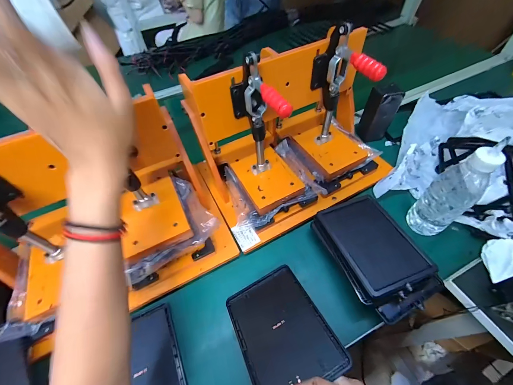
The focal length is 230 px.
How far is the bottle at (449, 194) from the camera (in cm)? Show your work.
Edge pixels: (407, 223), (503, 145)
Actual span: about 20.1 cm
Span in pixels = sqrt((503 - 407)^2 + (223 - 145)^2) = 124 px
Depth = focal length * actual span / span in pixels = 230 * 20.1 / 124 = 37.3 cm
